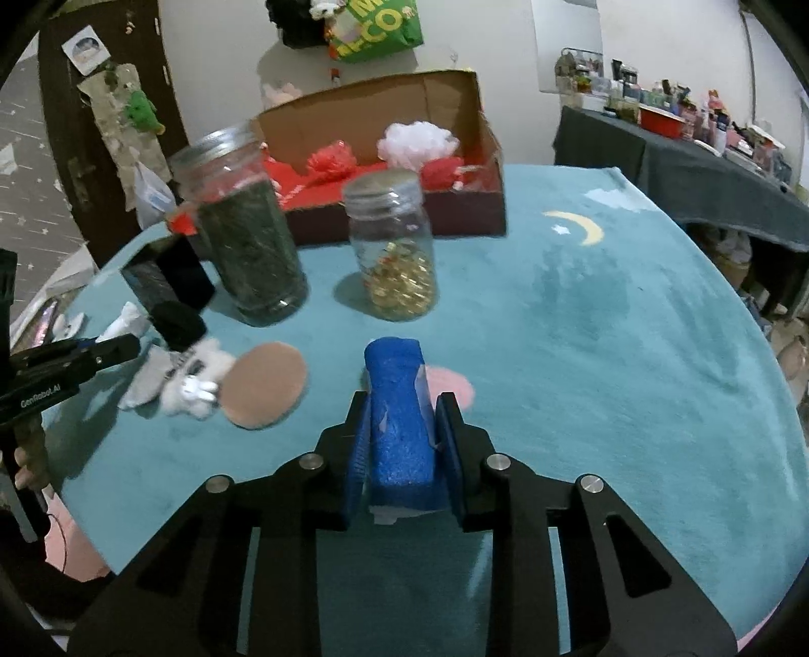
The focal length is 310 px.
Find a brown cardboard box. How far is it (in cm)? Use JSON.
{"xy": [358, 112], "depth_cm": 39.1}
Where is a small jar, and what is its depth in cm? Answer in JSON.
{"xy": [389, 222], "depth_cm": 14.4}
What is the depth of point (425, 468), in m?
0.09
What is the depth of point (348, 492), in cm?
6.9
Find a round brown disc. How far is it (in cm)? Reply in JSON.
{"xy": [265, 382], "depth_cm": 15.0}
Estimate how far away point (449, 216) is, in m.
0.23
